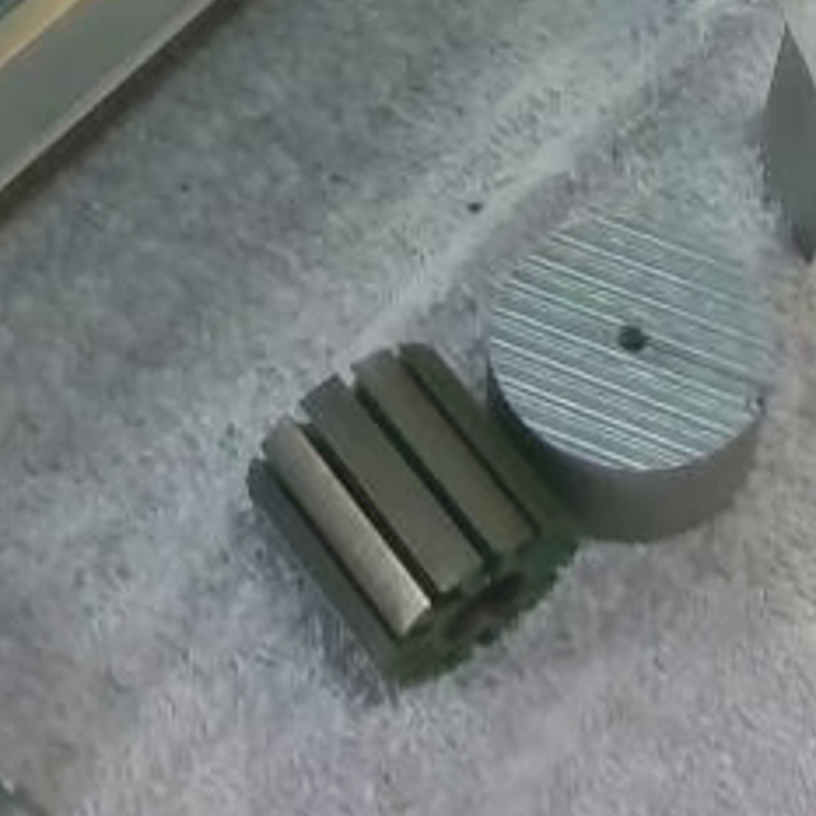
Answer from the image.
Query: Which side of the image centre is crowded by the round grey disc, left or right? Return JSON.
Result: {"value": "right"}
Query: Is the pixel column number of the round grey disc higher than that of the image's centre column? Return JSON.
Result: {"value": "yes"}
